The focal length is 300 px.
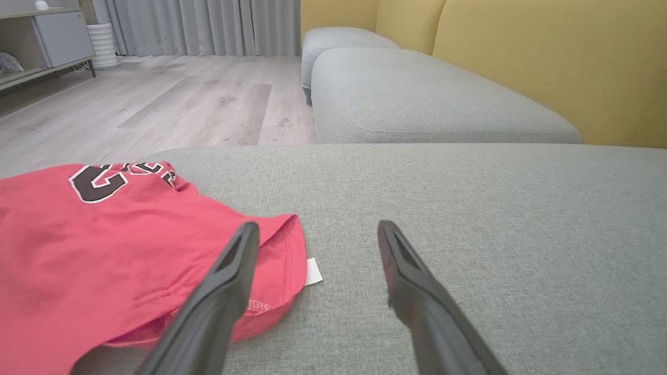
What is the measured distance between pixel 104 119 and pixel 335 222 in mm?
1856

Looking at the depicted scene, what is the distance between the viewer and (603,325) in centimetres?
20.1

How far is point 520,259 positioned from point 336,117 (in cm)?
60.0

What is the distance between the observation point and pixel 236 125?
157.4cm

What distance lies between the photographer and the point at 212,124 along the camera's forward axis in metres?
1.578

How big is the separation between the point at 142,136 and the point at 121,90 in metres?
1.016

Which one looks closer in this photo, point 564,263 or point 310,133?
point 564,263

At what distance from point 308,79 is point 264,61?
1614 millimetres

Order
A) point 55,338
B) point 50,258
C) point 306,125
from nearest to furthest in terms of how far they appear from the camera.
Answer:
point 55,338 < point 50,258 < point 306,125

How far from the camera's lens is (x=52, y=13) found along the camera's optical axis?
193.7 cm

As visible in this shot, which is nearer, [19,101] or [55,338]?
[55,338]

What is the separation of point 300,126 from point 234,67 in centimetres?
169.4

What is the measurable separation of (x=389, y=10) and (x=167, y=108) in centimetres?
172.0

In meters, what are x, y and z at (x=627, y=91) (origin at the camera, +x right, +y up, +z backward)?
(0.640, 0.210, -0.658)

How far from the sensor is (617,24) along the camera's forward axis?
2.233ft

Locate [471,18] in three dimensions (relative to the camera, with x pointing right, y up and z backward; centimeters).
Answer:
(56.2, 68.8, -126.4)

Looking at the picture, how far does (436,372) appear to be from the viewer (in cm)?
6.1

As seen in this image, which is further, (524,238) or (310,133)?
(310,133)

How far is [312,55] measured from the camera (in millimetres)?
1785

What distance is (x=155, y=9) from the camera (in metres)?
3.165

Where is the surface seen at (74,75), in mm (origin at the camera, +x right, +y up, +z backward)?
(-2249, 977, -2455)

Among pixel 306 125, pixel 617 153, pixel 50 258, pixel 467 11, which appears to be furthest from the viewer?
pixel 306 125

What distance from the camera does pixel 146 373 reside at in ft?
0.168
